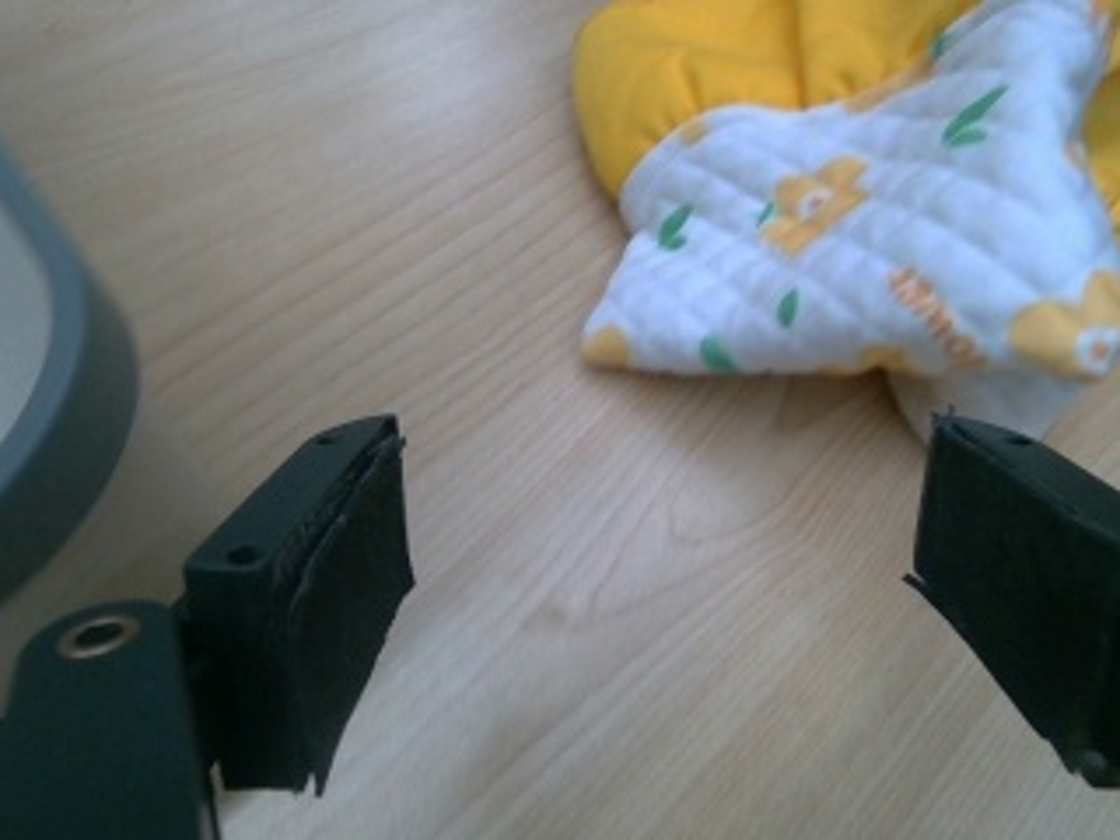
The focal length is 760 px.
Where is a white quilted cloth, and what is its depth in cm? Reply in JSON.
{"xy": [869, 232], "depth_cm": 16.2}
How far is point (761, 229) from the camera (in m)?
0.182
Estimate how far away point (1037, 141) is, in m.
0.147
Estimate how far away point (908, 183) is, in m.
0.163
